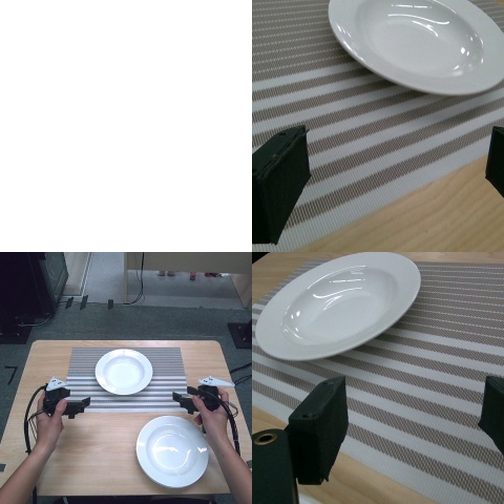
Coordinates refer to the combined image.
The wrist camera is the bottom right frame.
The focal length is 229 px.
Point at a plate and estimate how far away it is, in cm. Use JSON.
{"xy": [336, 301], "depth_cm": 32.6}
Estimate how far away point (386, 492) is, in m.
0.16
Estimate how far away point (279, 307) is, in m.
0.31
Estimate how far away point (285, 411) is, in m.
0.23
